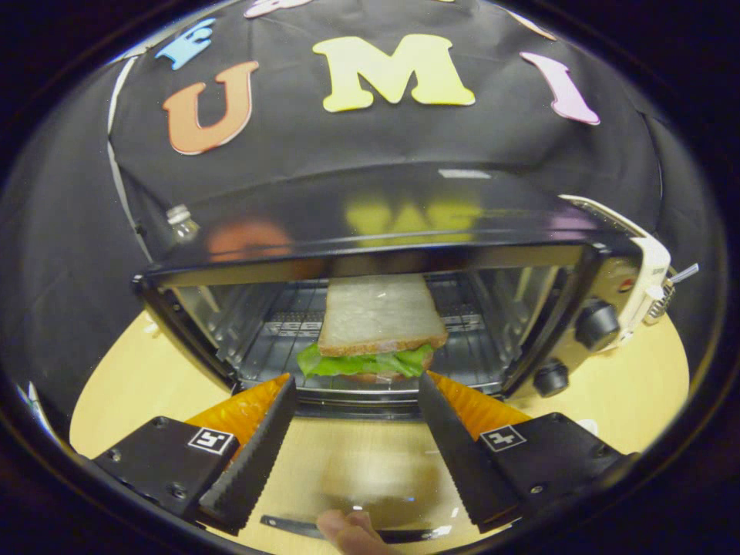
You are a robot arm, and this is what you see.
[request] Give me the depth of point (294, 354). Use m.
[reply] Its depth is about 0.236 meters.
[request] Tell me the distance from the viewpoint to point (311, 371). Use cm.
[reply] Roughly 21.5 centimeters.
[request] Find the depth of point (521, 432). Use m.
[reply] 0.058 meters or so.
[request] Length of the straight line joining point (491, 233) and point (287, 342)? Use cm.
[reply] Roughly 22.8 centimeters.
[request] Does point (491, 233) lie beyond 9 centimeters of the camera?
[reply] yes
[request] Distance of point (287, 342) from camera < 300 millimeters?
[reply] yes
